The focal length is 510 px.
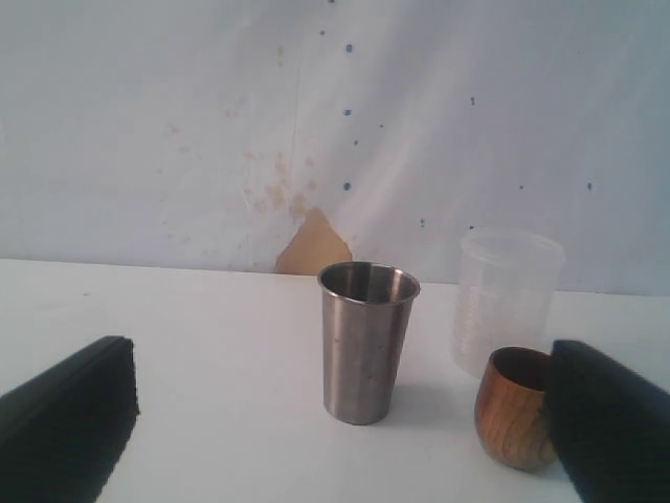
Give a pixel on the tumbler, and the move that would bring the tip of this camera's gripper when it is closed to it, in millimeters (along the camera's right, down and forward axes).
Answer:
[367,341], offset (26, 58, 292)

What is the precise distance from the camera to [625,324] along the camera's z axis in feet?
2.23

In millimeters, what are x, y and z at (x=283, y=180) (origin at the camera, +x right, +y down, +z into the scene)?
(-71, -68, 720)

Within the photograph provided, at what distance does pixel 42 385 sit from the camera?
0.298ft

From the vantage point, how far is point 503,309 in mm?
504

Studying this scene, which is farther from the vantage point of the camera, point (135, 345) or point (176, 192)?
point (176, 192)

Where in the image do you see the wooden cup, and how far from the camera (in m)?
(514, 408), 0.389 m

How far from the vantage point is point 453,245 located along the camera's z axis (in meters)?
0.76

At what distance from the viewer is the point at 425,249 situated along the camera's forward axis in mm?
757

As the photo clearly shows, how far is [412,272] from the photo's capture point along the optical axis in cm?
76.8

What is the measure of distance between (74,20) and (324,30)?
31.2 cm

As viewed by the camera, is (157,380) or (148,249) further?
(148,249)

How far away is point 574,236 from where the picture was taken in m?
0.76

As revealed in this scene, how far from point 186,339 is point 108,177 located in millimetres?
284

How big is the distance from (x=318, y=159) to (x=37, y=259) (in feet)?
1.41

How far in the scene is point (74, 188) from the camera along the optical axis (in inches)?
28.21

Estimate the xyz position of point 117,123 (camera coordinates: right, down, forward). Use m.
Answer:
(-0.287, -0.141, 0.691)

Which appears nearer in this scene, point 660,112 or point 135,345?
point 135,345

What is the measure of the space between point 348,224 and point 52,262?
0.42m
